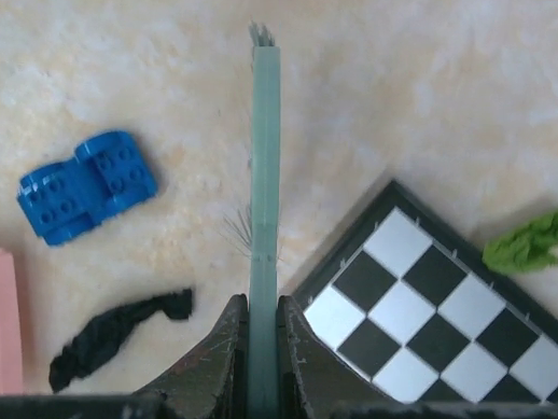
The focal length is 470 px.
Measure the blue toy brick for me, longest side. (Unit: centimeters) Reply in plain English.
9.0 cm or so.
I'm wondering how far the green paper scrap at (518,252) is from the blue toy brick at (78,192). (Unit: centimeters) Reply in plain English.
About 31.1 cm apart.
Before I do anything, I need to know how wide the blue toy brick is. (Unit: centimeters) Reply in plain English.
My estimate is 4.8 cm.
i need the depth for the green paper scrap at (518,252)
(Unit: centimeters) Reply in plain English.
About 32.4 cm from the camera.
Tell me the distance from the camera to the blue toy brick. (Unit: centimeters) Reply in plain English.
I'd say 32.4 cm.
